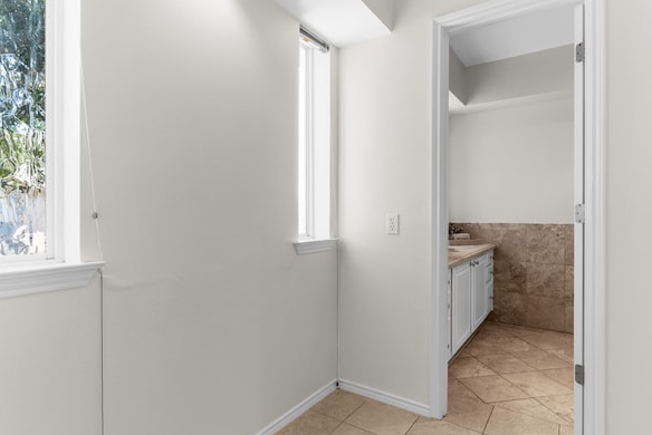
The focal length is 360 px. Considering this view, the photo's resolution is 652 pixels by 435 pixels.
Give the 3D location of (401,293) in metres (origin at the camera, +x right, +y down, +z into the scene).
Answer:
(0.45, 0.45, 2.15)

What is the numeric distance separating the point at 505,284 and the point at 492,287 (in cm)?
13

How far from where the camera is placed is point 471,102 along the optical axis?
3728 mm

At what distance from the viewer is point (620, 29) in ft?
4.99

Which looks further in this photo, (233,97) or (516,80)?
(516,80)

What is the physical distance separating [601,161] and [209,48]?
1.76 meters

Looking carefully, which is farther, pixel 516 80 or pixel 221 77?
pixel 516 80

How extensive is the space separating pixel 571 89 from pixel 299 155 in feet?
8.91

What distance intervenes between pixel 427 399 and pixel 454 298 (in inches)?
32.5

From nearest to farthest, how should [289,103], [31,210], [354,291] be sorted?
[31,210] < [289,103] < [354,291]

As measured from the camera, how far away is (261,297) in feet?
5.96

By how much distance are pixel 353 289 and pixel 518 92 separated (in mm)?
2641

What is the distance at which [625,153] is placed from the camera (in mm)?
1521

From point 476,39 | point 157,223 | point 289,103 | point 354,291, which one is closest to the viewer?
point 157,223

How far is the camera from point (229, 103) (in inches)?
64.5

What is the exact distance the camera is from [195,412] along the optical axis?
1.51 m

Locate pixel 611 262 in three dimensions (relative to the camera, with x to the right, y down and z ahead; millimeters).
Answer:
(1249, 198, 1559)

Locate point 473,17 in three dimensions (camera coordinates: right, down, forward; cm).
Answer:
(78, -105, 189)

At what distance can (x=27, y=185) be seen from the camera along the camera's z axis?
3.70 feet

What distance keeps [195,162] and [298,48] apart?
3.16 ft

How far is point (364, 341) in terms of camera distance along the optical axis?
7.52 feet

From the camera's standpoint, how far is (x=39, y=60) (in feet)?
3.77

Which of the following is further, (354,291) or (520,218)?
(520,218)
